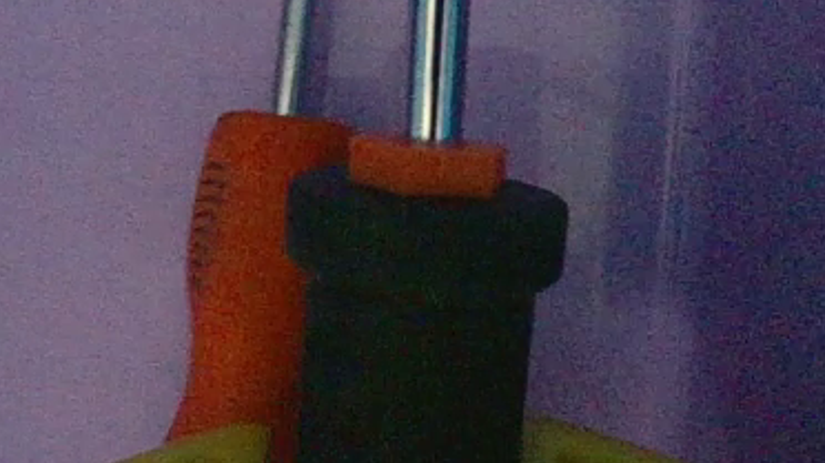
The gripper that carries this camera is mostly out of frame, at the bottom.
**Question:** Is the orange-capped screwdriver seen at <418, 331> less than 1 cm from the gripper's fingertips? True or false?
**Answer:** False

